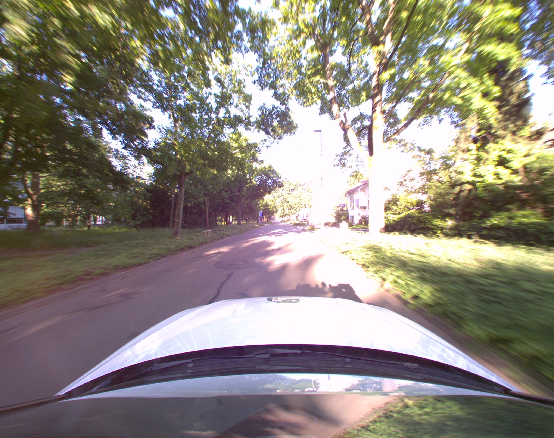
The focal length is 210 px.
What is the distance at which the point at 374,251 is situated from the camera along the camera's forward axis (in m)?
5.69

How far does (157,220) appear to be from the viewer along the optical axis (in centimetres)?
2291

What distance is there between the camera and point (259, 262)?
7.40 metres

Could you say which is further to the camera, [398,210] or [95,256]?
[398,210]

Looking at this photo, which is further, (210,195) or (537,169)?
(210,195)

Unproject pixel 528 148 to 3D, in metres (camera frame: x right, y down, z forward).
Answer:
(9.63, -2.68, 8.07)

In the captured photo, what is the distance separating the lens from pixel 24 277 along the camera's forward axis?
14.5 ft

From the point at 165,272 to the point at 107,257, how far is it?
8.56 feet

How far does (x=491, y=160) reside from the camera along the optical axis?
8.35m

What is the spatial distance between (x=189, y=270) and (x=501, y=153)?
1224cm

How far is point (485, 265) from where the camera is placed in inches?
130

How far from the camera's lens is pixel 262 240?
15.2m

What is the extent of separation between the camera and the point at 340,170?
47.9ft

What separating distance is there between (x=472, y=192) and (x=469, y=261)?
7110 millimetres

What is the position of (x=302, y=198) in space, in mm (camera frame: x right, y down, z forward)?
(4926, -4261, 46239)

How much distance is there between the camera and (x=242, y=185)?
3152 centimetres

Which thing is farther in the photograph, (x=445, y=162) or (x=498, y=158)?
(x=445, y=162)

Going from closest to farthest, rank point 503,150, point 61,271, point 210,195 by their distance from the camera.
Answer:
1. point 61,271
2. point 503,150
3. point 210,195

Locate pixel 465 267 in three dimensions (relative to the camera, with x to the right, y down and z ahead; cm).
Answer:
(302, 79, 339)

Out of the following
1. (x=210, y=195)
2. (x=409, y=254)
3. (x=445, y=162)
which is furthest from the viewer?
(x=210, y=195)

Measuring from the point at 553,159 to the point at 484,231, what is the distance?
163 inches

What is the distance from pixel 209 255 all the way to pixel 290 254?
380 centimetres

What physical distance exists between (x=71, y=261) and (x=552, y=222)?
45.4 feet
